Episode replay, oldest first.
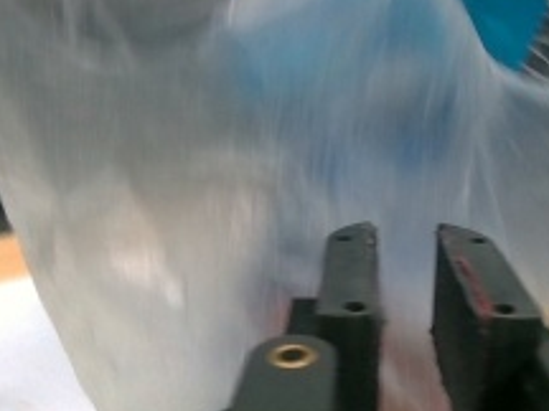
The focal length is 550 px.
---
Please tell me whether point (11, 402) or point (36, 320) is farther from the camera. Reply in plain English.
Between point (11, 402) and point (36, 320), the object deeper in the scene is point (36, 320).
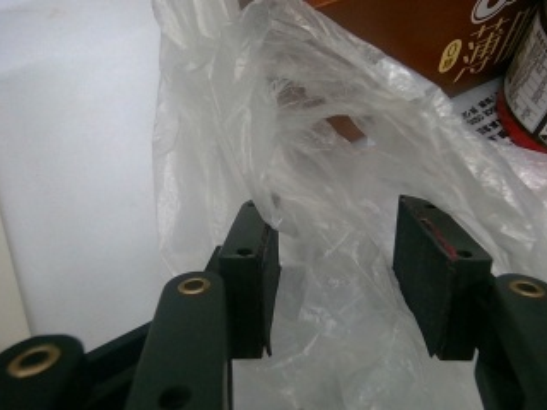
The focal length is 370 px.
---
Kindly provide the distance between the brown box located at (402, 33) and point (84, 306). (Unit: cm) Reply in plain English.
A string stretched from the brown box located at (402, 33) to point (84, 306) would measure 12.3cm.
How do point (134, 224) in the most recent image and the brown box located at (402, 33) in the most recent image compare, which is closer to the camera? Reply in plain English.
Comparing point (134, 224) in the most recent image with the brown box located at (402, 33) in the most recent image, the nearer to the camera is the brown box located at (402, 33) in the most recent image.
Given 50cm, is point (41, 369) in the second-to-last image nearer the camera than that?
yep
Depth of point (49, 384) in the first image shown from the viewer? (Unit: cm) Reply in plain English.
Point (49, 384) in the first image shown is at a depth of 33.9cm.
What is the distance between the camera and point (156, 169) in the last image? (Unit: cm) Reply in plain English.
The distance from the camera to point (156, 169) in the last image comes out to 13.2cm.
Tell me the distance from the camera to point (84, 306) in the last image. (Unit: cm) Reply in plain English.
Point (84, 306) in the last image sits 11.5cm from the camera.
